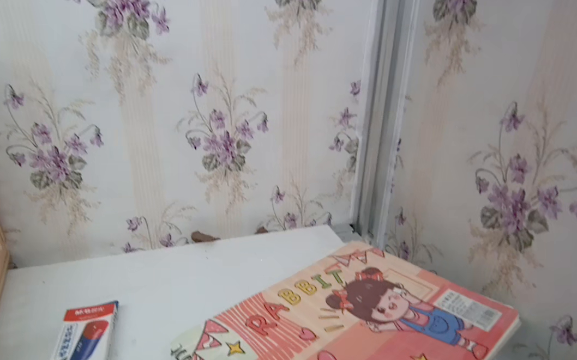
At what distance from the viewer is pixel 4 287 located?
1.246ft

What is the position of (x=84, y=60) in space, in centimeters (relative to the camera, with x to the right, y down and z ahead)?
(-24.3, -13.0, 42.3)

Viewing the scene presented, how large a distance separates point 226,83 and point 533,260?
0.38 meters

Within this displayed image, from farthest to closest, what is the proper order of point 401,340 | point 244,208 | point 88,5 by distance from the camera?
point 244,208, point 88,5, point 401,340

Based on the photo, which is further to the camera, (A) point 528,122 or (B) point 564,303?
(A) point 528,122

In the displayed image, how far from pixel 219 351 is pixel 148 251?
0.701 feet

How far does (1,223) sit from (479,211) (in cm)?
57.4

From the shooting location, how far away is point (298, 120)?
0.54 m

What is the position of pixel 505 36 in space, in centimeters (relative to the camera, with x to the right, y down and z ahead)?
(20.2, -12.4, 39.8)

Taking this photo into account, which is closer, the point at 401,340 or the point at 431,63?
the point at 401,340

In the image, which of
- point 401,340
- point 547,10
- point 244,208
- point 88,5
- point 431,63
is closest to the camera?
point 401,340

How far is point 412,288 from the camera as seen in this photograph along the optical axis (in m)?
0.41

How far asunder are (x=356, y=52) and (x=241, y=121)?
0.18m

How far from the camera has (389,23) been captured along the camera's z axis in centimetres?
51.3

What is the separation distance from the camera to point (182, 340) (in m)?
0.31

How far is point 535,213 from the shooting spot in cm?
37.3

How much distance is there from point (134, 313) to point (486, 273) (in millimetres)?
381

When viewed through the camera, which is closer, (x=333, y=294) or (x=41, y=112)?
(x=333, y=294)

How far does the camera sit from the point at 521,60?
385 mm

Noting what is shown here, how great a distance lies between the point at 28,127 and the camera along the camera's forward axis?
1.368 feet

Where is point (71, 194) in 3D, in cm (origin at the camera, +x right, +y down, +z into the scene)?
(-28.5, 1.8, 45.0)

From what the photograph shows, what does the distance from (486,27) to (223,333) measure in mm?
384

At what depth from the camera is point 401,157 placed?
54.6 centimetres
